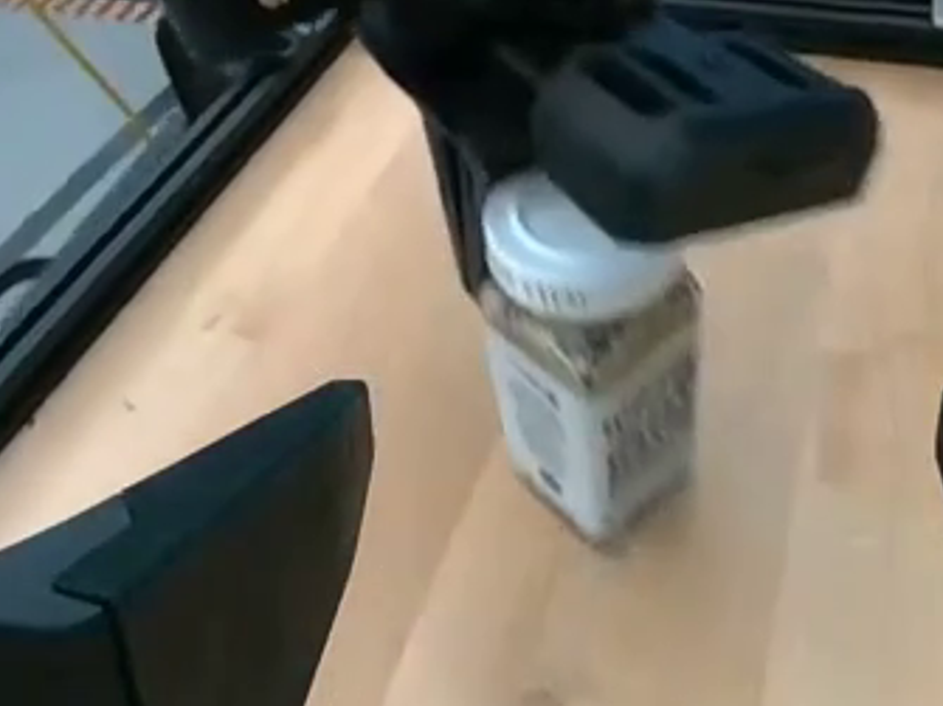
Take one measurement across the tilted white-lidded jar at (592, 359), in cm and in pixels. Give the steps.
True size ≈ 5.3 cm
Opposite edges: (488, 355), (696, 363)
Apparent size = sqrt((696 - 488)^2 + (363 - 355)^2) = 208 px
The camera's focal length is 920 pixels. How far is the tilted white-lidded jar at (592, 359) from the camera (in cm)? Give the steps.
Depth = focal length * true size / apparent size = 920 * 5.3 / 208 = 23.4 cm
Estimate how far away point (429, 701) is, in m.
0.233
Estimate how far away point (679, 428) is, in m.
0.250
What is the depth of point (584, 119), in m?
0.149
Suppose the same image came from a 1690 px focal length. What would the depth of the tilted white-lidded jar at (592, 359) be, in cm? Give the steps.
Depth = focal length * true size / apparent size = 1690 * 5.3 / 208 = 43.1 cm
